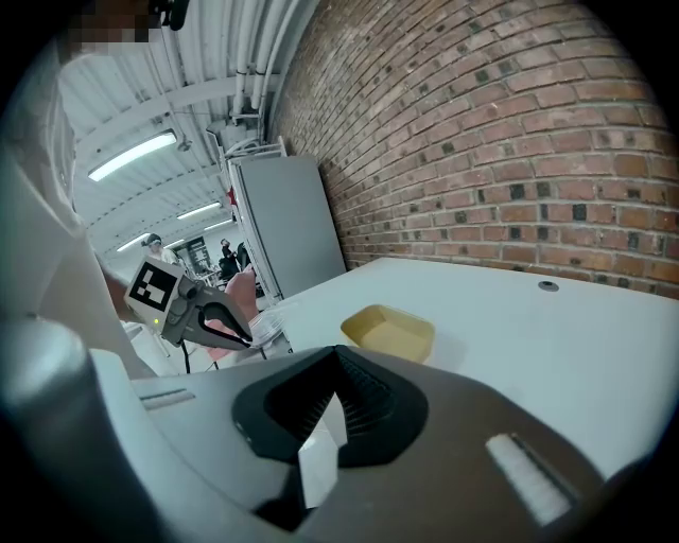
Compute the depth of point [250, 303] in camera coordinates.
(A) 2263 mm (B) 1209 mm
(B)
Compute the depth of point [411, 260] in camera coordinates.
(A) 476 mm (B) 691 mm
(B)
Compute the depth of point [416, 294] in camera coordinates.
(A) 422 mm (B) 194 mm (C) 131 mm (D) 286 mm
(A)
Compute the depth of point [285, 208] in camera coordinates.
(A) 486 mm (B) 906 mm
(B)
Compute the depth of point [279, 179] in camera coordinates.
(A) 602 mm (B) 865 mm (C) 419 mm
(B)
